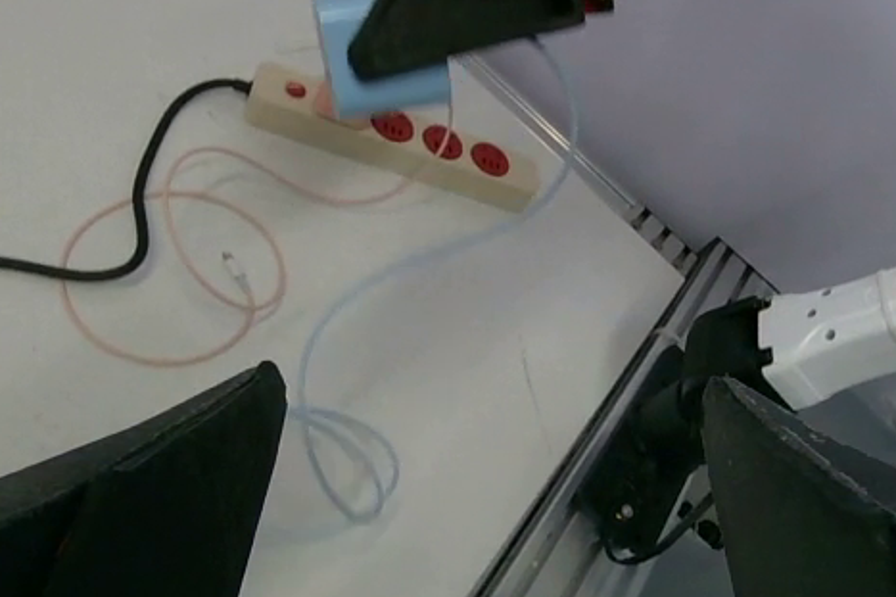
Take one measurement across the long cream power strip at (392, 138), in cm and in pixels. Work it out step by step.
Real size: about 24.8 cm
Edges: (252, 91), (537, 187)
Apparent size = sqrt((537 - 252)^2 + (187 - 91)^2) = 301 px
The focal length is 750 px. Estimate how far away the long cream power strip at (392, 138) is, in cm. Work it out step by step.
Depth = focal length * real size / apparent size = 750 * 24.8 / 301 = 61.8 cm
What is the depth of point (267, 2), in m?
0.67
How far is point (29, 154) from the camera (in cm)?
47.7
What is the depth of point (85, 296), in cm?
44.7
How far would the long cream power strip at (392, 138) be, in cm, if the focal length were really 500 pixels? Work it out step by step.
Depth = focal length * real size / apparent size = 500 * 24.8 / 301 = 41.2 cm
